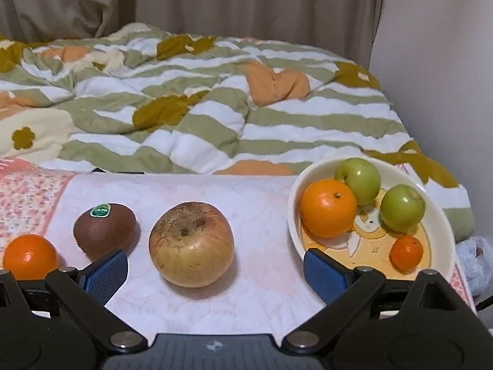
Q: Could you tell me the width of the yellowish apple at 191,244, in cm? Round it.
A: 7 cm, roughly.
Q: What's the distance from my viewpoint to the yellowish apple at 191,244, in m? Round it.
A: 0.23 m.
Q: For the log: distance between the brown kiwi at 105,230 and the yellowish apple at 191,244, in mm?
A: roughly 88 mm
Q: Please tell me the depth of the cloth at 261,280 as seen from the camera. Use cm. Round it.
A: The cloth at 261,280 sits about 27 cm away.
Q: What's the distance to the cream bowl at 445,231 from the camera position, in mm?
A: 265 mm from the camera.
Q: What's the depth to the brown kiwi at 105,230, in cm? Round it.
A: 26 cm, roughly.
